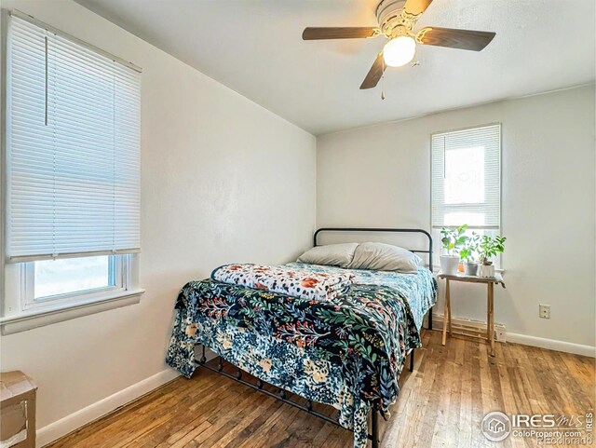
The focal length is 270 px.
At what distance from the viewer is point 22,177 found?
130 cm

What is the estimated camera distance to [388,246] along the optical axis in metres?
2.93

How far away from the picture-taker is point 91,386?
1.58 metres

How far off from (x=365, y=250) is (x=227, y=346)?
1.78 m

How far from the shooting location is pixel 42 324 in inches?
54.6

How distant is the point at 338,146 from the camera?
3.71m

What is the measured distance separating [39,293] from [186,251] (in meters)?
0.86

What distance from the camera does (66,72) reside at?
1455 mm

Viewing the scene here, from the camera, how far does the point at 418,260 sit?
2.81 meters

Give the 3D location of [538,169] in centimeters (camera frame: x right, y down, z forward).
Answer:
(234, -53, 260)

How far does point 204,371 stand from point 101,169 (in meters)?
1.67

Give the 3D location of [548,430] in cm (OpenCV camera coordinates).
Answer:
(145, 119, 154)

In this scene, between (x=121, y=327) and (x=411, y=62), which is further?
(x=411, y=62)

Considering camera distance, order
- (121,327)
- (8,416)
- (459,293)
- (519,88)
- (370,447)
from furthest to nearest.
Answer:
(459,293) → (519,88) → (121,327) → (370,447) → (8,416)

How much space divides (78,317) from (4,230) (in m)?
0.58

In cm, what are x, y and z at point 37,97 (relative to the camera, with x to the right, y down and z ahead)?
(-132, -64, 136)

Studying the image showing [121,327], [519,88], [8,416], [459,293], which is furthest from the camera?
[459,293]

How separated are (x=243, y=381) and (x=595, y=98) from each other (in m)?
3.77

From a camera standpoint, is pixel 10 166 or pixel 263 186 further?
pixel 263 186

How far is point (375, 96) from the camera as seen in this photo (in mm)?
2637

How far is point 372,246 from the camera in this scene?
2988 mm

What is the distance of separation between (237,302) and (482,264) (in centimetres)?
235
